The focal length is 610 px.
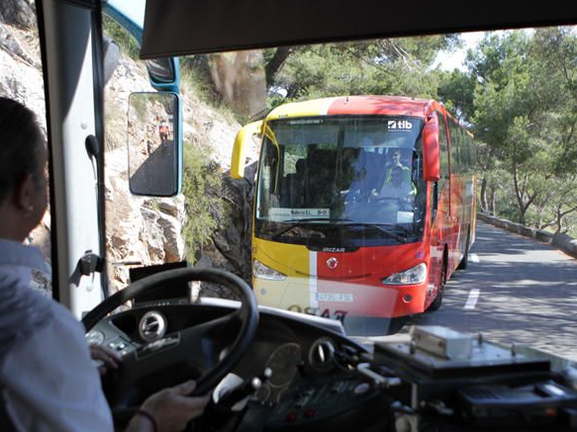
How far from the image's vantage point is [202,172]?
11.0m

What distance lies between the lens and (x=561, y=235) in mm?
4621

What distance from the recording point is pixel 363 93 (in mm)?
6731

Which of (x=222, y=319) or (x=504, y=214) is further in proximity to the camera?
(x=504, y=214)

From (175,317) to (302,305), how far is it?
1.49 meters

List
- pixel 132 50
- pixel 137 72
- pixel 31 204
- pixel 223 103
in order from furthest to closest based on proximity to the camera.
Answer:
pixel 223 103 > pixel 137 72 > pixel 132 50 > pixel 31 204

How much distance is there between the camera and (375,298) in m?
5.18

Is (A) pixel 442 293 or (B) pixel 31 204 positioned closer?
(B) pixel 31 204

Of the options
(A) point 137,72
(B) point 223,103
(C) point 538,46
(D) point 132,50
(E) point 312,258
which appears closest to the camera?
(C) point 538,46

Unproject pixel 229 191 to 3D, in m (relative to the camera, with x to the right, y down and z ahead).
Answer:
(-1.08, -0.45, 11.11)

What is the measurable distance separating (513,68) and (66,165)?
94.4 inches

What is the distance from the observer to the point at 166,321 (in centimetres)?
237

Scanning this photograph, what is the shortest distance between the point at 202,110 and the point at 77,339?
8373 millimetres

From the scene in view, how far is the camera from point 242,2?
119 inches

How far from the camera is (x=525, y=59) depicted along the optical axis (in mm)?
3067

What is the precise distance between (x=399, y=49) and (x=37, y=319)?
11.6 ft

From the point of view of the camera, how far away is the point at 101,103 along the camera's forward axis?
323cm

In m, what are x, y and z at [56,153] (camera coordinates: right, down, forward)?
(-1.16, -0.31, 3.09)

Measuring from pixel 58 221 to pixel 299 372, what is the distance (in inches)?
65.8

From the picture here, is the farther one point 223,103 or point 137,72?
point 223,103

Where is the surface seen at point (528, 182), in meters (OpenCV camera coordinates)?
(1.73, -0.24, 4.36)

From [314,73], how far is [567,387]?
198 inches

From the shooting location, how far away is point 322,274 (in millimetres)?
6352
